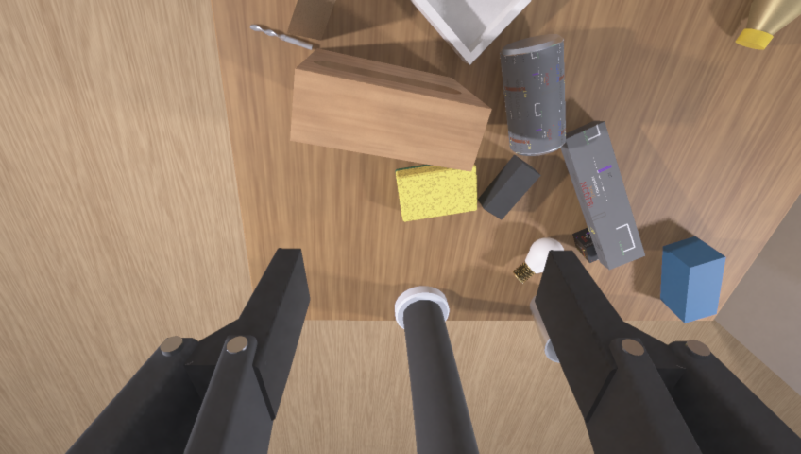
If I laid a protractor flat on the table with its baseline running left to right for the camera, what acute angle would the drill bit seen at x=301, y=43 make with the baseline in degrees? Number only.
19
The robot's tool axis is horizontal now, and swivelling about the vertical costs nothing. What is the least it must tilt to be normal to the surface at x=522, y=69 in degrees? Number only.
52
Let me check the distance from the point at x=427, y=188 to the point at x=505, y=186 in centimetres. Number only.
10.5
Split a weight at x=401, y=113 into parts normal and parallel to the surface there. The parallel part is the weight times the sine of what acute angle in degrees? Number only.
0
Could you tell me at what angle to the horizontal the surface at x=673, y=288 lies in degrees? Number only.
90
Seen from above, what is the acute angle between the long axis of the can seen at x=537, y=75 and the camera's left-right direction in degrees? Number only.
75
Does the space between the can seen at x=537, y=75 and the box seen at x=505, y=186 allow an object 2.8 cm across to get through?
No.
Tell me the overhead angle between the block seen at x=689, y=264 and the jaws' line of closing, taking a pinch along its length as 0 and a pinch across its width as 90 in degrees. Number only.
71
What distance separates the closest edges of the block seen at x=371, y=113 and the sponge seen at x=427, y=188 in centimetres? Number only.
5.0
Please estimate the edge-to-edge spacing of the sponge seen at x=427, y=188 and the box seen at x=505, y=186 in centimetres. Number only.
0.8
